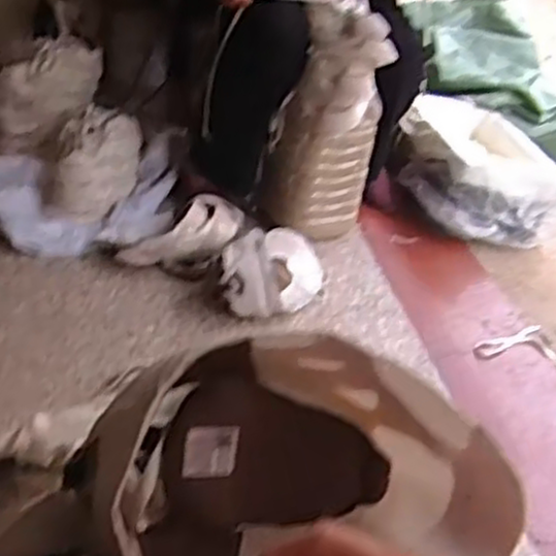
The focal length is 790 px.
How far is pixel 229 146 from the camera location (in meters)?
1.553

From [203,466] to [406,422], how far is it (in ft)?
0.341

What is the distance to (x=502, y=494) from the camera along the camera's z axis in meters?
0.376

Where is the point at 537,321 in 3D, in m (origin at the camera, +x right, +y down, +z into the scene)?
(0.497, 0.083, 1.506)

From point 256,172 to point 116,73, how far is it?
0.620 metres

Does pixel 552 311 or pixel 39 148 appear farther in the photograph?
pixel 39 148

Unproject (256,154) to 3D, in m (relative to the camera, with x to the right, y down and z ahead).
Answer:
(-0.043, -0.246, 1.569)

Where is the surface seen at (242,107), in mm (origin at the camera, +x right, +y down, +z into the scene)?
(-67, -327, 1517)

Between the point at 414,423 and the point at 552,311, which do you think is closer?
the point at 414,423

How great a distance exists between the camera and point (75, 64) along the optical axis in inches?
64.88

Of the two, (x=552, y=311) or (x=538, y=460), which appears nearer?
(x=538, y=460)

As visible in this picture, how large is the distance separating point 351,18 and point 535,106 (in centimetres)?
78.0

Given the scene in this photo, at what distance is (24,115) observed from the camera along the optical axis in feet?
5.507

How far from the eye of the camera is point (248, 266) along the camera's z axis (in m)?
1.293

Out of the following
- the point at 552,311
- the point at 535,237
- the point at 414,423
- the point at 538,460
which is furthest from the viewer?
the point at 535,237

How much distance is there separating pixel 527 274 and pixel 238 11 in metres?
0.781

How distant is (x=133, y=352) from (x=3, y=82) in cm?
73.9

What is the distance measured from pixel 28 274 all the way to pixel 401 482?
1.103m

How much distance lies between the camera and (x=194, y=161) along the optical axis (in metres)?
1.576

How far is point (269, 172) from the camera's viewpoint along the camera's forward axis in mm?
1557

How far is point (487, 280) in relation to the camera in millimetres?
1576

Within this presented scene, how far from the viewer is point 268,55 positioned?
1.461m

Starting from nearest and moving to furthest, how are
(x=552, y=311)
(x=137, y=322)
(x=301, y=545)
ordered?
(x=301, y=545), (x=137, y=322), (x=552, y=311)
